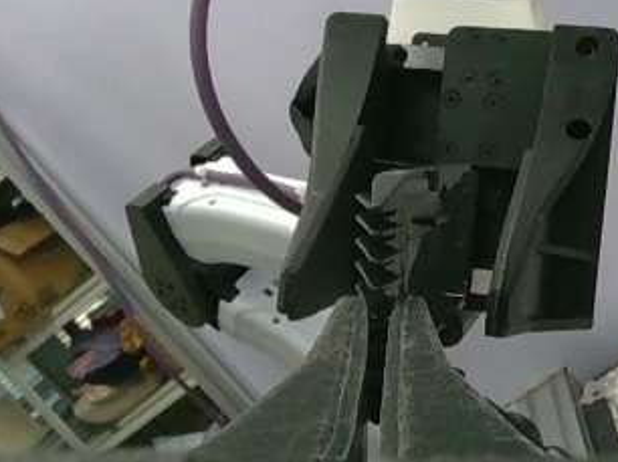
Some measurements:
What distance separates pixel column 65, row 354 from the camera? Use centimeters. 276.1 centimeters
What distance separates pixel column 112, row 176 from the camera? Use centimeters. 87.0 centimeters
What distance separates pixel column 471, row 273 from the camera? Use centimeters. 26.7 centimeters
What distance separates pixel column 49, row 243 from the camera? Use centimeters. 261.0 centimeters
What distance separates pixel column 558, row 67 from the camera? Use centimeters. 24.9 centimeters
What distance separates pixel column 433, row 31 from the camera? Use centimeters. 29.2 centimeters
